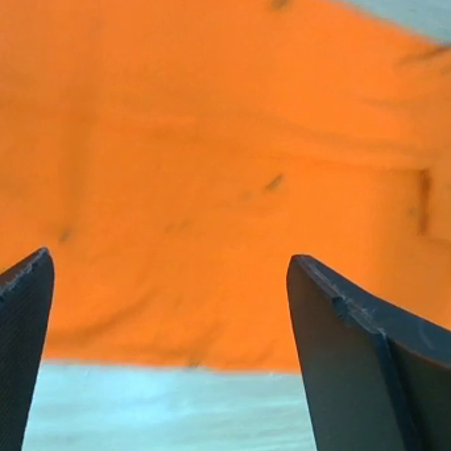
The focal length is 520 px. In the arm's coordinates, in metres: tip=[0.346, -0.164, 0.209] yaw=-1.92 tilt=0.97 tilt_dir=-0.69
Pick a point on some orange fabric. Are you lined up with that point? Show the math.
Orange fabric: pixel (174, 116)
Going straight down, the gripper lands at: (43, 235)
Gap right in the image ~ 0.088 m
Gap up in the image ~ 0.079 m
Image right, in the arm's axes = (cos(yaw), sin(yaw)) = (cos(-1.92), sin(-1.92)) = (-0.342, -0.940)
Image up, in the arm's axes = (-sin(yaw), cos(yaw)) = (0.940, -0.342)
Move = gap right * image right + gap up * image up = 0.088 * (-0.342, -0.940) + 0.079 * (0.940, -0.342) = (0.044, -0.110) m
Target = tip + move = (0.346, -0.164) + (0.044, -0.110) = (0.390, -0.274) m
Length of the move = sqrt(0.044**2 + (-0.110)**2) = 0.118 m
Lined up (within 0.02 m)? 0.118 >= 0.02, so no
